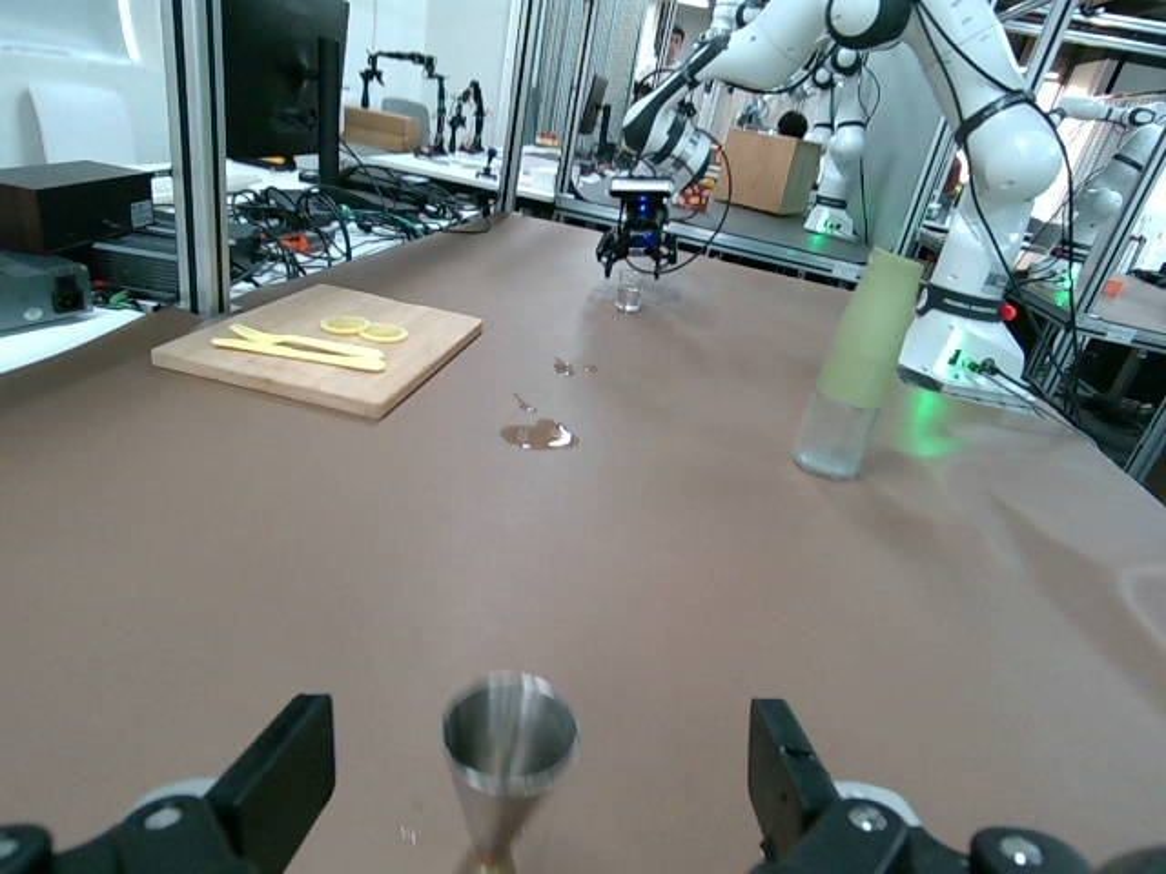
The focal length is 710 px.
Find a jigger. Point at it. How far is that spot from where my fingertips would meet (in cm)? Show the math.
Where the fingertips would meet: pixel (544, 711), depth ≈ 16.4 cm
Jigger: pixel (509, 756), depth ≈ 25.7 cm
Ahead = object depth − fingertip depth = 25.7 − 16.4 = 9.3 cm
Right of the fingertips ≈ -1.9 cm
Down from the fingertips ≈ 5.2 cm
Straight-line distance = √(ahead² + right² + down²) = √(9.3² + (-1.9)² + 5.2²) = 10.8 cm
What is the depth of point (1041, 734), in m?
0.453
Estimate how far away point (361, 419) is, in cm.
67.3
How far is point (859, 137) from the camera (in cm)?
274.9
